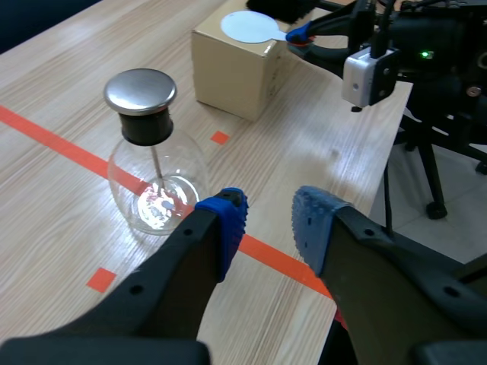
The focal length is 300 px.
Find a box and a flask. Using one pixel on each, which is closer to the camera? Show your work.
Box: at (229, 68), depth ≈ 36.5 cm
Flask: at (156, 194), depth ≈ 26.1 cm
Comparison: 26.1 < 36.5
Closer: flask
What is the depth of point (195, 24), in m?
0.55
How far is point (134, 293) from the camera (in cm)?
7.7
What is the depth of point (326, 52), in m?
0.33
